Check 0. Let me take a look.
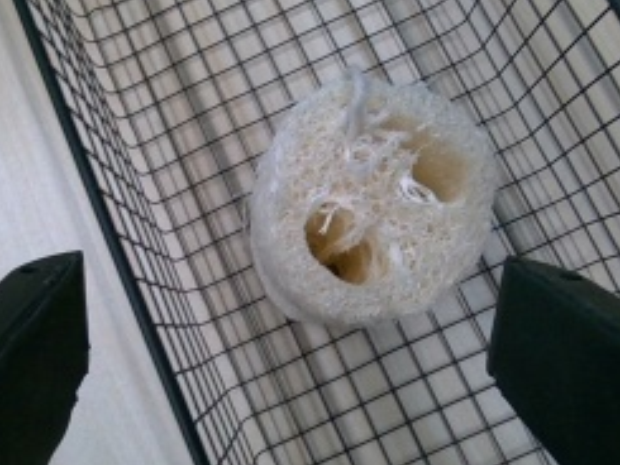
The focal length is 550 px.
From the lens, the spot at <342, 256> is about 0.145m away.
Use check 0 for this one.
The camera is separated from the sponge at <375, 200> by 0.141m.
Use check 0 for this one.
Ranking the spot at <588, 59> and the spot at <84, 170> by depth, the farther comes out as the spot at <588, 59>.
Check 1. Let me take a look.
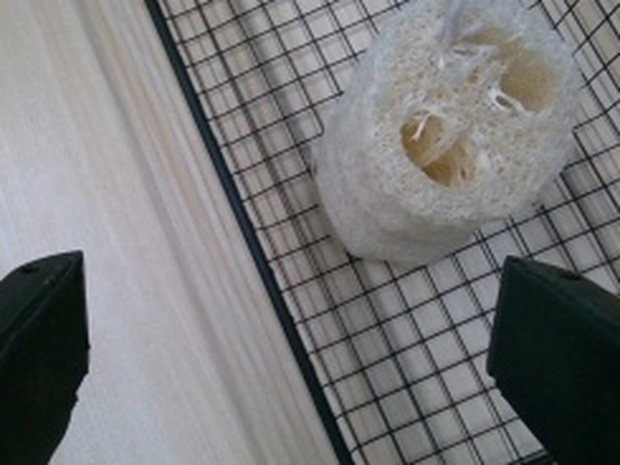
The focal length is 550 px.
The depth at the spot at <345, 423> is 0.213m.
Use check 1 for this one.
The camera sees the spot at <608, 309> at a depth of 0.081m.
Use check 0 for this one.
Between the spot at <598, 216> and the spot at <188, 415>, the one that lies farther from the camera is the spot at <598, 216>.
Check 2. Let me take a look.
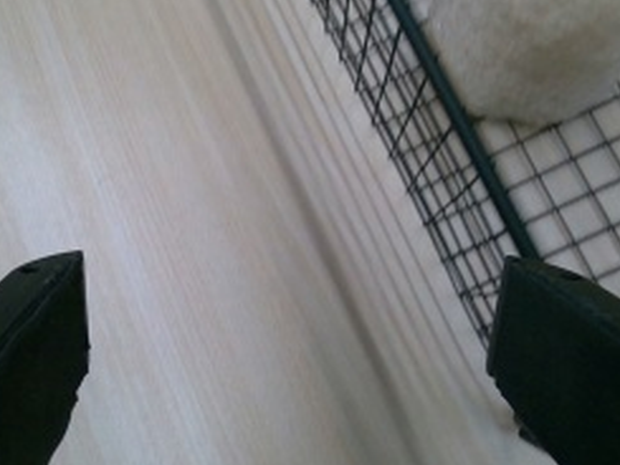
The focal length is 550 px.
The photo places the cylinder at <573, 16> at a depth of 0.140m.
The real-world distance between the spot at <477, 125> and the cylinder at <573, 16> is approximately 0.065m.
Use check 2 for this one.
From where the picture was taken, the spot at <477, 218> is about 0.198m away.
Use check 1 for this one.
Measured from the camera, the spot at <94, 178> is 0.228m away.
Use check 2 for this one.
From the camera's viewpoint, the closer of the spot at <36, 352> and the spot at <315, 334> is the spot at <36, 352>.
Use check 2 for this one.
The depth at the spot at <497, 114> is 0.194m.
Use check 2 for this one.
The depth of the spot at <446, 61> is 0.191m.
